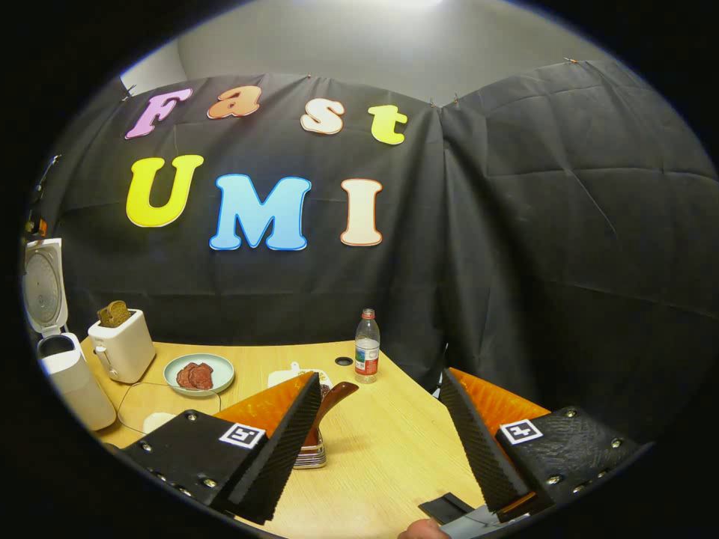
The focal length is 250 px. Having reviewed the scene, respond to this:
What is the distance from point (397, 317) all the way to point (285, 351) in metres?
0.467

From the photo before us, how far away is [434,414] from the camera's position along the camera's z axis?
40.8 cm

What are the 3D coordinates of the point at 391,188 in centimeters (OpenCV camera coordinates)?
(12.9, -38.8, 96.1)

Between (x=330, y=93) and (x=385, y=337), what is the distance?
4.216 feet

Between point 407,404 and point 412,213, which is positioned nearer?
point 407,404

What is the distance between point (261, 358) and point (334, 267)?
46.1 cm

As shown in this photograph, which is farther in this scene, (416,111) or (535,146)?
(416,111)

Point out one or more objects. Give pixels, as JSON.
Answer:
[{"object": "cooker", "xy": [66, 367]}, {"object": "chopstick holder", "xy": [309, 449]}]

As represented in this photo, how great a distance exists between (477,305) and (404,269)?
0.338 m

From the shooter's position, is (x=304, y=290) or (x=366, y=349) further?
(x=304, y=290)

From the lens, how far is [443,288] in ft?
2.904

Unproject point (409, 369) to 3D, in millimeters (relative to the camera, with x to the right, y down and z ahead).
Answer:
(199, 467, 903)

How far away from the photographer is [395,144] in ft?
3.145

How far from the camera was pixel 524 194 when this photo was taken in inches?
24.32

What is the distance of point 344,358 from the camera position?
0.682m

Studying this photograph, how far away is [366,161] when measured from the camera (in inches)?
36.41

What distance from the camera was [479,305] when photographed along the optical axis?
0.748m

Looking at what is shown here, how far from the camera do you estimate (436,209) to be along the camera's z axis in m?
0.937
